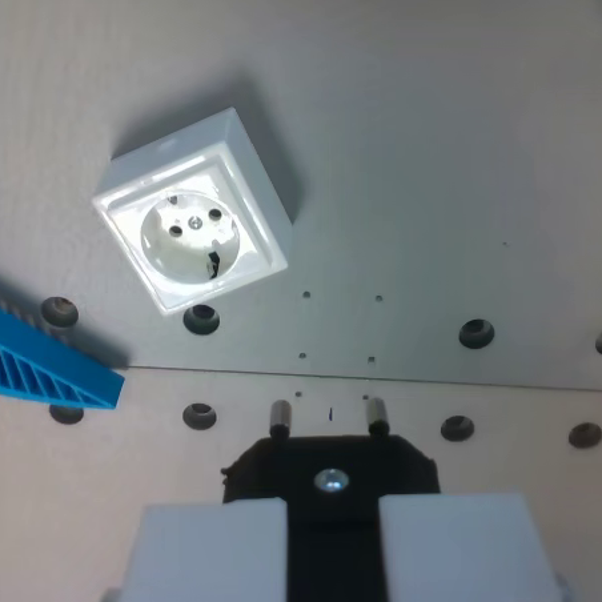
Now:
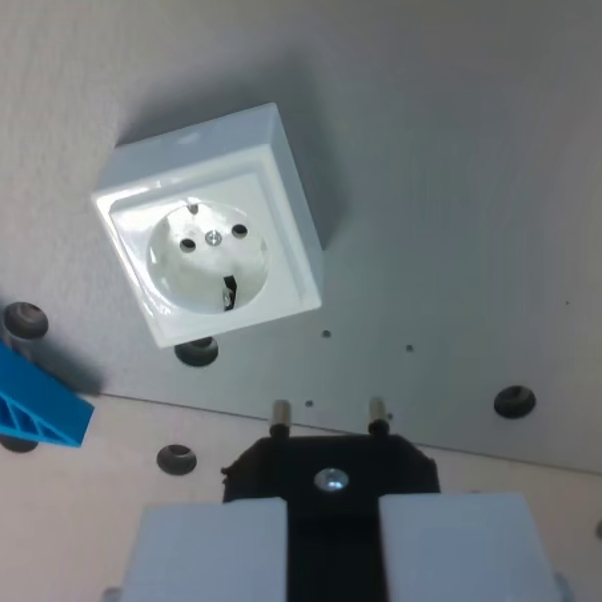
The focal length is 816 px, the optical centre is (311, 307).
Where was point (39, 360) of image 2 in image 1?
[75, 343]
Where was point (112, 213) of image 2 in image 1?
[109, 211]
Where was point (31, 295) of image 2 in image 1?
[61, 289]
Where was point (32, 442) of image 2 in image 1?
[77, 411]
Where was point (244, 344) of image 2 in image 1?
[238, 311]
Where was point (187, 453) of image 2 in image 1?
[207, 411]
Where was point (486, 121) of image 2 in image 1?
[409, 99]
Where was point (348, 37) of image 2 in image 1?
[284, 47]
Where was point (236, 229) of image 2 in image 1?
[212, 213]
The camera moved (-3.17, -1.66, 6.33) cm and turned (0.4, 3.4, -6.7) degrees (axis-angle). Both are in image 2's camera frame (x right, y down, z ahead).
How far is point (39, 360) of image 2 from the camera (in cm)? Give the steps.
In image 1: (75, 343)
Lens distortion: small
Corrected for the turn = (75, 343) rotated by (-0.4, -3.4, 6.7) degrees = (19, 318)
Parallax in y = 318 − 360 = -42 px
Pixels from centre = 318 − 307 = 11 px
Depth = (focal length × move down − pixels from centre × move ahead) / parallax = (816 × (-1.66) − 11 × 6.33) / (-42) = (-1354.56 − 69.63) / (-42) = -1424.19 / (-42) = 33.9 cm
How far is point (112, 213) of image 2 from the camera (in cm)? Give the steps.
In image 1: (109, 211)
Lens distortion: small
Corrected for the turn = (109, 211) rotated by (-0.4, -3.4, 6.7) degrees = (70, 189)
Parallax in x = 70 − 112 = -42 px
Pixels from centre = 70 − 311 = -241 px
Depth = (focal length × move right − pixels from centre × move ahead) / parallax = (816 × (-3.17) − (-241) × 6.33) / (-42) = (-2586.72 − (-1525.53)) / (-42) = -1061.19 / (-42) = 25.3 cm
